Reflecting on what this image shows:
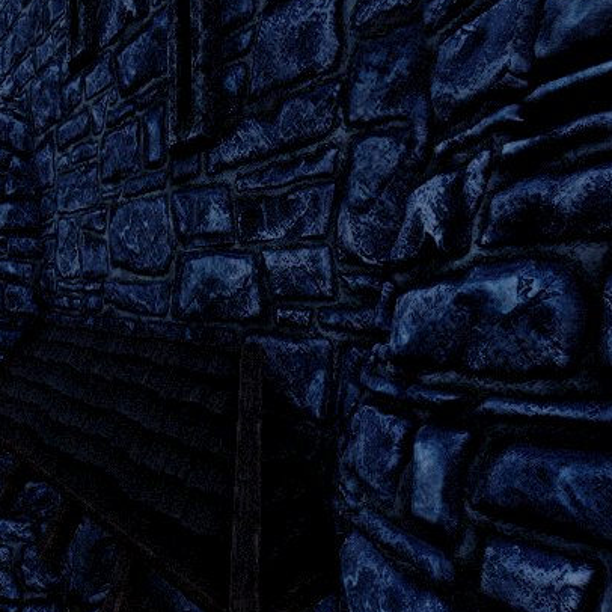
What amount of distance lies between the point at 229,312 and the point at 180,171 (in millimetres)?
1422

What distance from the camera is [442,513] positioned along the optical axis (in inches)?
82.1

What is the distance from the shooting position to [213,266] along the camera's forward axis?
401 centimetres

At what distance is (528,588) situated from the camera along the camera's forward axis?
5.93 ft

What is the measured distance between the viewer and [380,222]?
117 inches

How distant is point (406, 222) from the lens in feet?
9.02

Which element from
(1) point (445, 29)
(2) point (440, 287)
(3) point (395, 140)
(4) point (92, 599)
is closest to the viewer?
(2) point (440, 287)

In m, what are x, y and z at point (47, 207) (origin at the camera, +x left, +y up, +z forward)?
(3.62, 1.38, 6.33)

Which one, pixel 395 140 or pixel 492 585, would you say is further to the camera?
pixel 395 140

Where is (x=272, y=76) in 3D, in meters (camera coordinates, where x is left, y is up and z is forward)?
(0.26, 1.64, 3.50)

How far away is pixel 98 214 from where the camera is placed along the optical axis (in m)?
5.33

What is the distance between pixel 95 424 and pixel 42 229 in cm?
371

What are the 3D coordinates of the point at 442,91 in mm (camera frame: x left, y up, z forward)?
(-652, 1060, 2538)

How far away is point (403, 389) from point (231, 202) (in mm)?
2128

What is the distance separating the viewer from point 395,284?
2855 millimetres

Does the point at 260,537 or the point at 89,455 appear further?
the point at 89,455

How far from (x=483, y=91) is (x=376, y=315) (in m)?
1.25

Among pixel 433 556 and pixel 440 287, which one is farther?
pixel 440 287

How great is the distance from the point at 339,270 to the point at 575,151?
4.84ft

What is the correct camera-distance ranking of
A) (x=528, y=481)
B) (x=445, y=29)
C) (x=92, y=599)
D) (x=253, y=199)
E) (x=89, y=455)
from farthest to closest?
(x=92, y=599), (x=89, y=455), (x=253, y=199), (x=445, y=29), (x=528, y=481)

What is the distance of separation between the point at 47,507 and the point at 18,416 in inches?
90.8

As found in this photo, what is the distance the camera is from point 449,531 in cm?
208

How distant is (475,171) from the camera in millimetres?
2297
